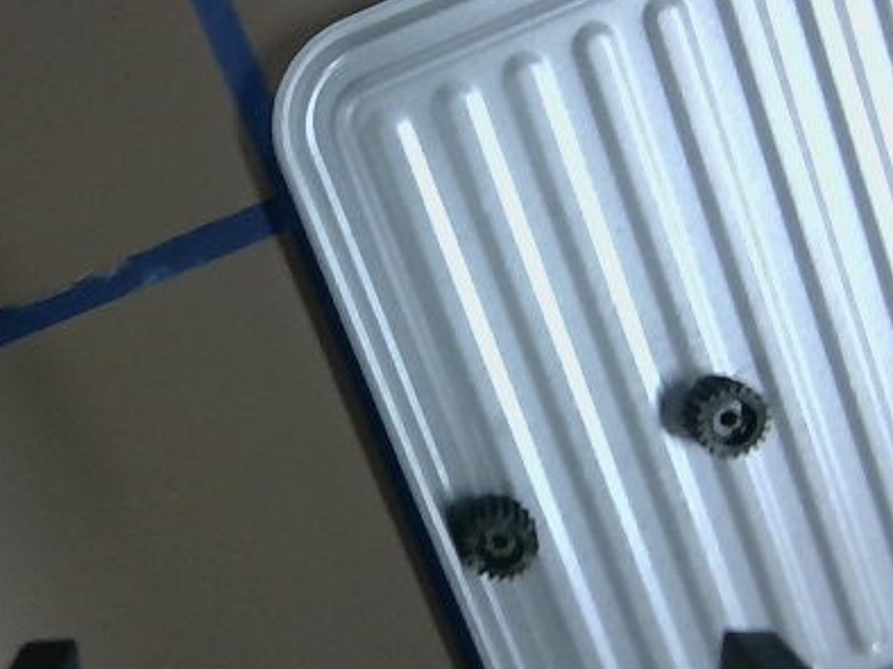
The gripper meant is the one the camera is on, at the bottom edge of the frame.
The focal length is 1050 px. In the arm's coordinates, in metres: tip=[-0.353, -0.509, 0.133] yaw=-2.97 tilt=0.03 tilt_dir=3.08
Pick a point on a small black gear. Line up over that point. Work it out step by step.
Small black gear: pixel (495, 534)
Where the gripper would land: (345, 421)
Error right in the picture: about 0.042 m
Error up in the picture: about -0.033 m
Picture right, in the arm's axes = (cos(yaw), sin(yaw)) = (cos(-2.97), sin(-2.97)) = (-0.985, -0.171)
Picture up, in the arm's axes = (-sin(yaw), cos(yaw)) = (0.171, -0.985)
Move = error right * picture right + error up * picture up = 0.042 * (-0.985, -0.171) + (-0.033) * (0.171, -0.985) = (-0.047, 0.025) m
Target = tip + move = (-0.353, -0.509) + (-0.047, 0.025) = (-0.400, -0.484) m
Distance to move = sqrt((-0.047)^2 + 0.025^2) = 0.053 m
Lined up before the move (within 0.02 m)? 0.053 >= 0.02, so no
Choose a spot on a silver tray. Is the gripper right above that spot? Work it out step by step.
Silver tray: pixel (710, 130)
Where the gripper would land: (345, 421)
Error right in the picture: about 0.102 m
Error up in the picture: about 0.081 m
Picture right, in the arm's axes = (cos(yaw), sin(yaw)) = (cos(-2.97), sin(-2.97)) = (-0.985, -0.171)
Picture up, in the arm's axes = (-sin(yaw), cos(yaw)) = (0.171, -0.985)
Move = error right * picture right + error up * picture up = 0.102 * (-0.985, -0.171) + 0.081 * (0.171, -0.985) = (-0.087, -0.097) m
Target = tip + move = (-0.353, -0.509) + (-0.087, -0.097) = (-0.440, -0.606) m
Distance to move = sqrt((-0.087)^2 + (-0.097)^2) = 0.130 m
Lined up (within 0.02 m)? 0.130 >= 0.02, so no
